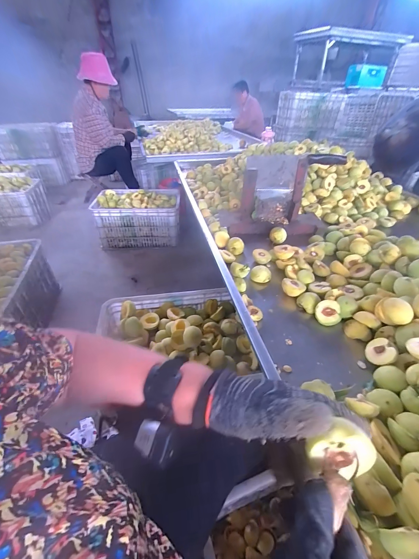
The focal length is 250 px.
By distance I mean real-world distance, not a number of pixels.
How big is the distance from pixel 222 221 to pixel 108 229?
32.38 inches

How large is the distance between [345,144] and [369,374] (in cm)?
180.8

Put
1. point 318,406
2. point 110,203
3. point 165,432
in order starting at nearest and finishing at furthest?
point 318,406 < point 165,432 < point 110,203

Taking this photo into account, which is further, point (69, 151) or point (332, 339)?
point (69, 151)

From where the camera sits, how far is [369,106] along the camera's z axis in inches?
65.74

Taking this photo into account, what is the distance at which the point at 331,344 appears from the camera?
57.3cm

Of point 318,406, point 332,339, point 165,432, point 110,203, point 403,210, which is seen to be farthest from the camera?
point 110,203

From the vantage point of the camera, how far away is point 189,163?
63.54 inches

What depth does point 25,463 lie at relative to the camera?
0.553 ft

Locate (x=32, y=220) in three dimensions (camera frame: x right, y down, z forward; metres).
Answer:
(-1.220, -0.404, 1.709)

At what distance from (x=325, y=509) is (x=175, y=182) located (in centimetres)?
198.9

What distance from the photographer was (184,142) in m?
1.851

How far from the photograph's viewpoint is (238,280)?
28.04 inches

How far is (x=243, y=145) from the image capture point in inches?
81.06

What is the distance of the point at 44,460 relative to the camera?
18.0cm

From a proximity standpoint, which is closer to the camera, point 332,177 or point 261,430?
point 261,430

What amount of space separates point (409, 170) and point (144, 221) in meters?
1.503

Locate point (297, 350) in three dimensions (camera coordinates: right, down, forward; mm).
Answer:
(198, 159, 557)

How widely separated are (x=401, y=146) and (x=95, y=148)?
1.953 meters

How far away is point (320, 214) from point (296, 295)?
587 mm

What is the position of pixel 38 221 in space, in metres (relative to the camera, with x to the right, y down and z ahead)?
(-1.185, -0.404, 1.722)

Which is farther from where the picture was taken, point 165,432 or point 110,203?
point 110,203

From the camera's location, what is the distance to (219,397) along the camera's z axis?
0.250 m
